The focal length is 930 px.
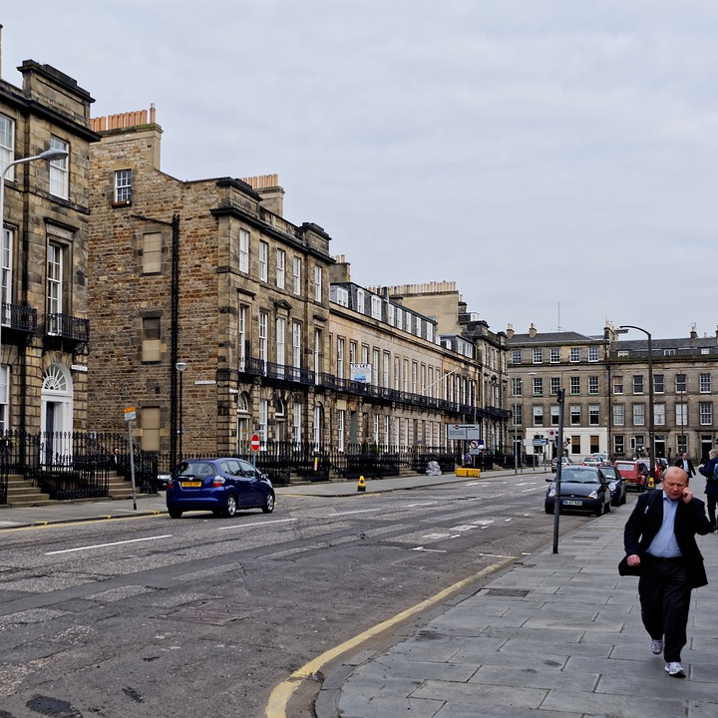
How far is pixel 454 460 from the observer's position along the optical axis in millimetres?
79500

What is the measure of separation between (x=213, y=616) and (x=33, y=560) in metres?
5.33

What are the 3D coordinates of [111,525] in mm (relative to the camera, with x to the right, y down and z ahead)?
(-5656, 3790, 21188)

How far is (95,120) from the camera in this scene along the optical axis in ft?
155

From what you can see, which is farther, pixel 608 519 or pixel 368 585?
pixel 608 519

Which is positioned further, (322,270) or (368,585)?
(322,270)

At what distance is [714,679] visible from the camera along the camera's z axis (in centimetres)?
680

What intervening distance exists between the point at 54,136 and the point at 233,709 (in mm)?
29082

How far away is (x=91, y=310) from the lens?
4653 cm

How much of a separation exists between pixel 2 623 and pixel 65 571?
11.9 feet

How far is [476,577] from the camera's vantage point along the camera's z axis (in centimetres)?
1277

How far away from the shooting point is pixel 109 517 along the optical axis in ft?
77.2

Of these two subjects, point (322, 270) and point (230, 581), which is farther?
point (322, 270)

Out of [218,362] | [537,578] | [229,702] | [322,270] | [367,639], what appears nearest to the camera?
[229,702]

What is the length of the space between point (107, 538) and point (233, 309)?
2732cm

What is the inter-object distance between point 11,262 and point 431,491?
71.2ft

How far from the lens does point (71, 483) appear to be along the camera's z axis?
29469mm

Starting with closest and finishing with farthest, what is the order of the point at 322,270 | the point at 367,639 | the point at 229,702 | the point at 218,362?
the point at 229,702
the point at 367,639
the point at 218,362
the point at 322,270

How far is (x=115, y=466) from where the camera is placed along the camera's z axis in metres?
32.9

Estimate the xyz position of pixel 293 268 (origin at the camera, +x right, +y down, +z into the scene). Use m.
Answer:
(-3.62, -5.00, 51.44)

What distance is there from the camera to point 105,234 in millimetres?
46312

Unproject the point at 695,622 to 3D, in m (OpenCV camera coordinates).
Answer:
(3.29, 2.58, 9.08)

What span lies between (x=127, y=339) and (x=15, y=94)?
17.5 metres
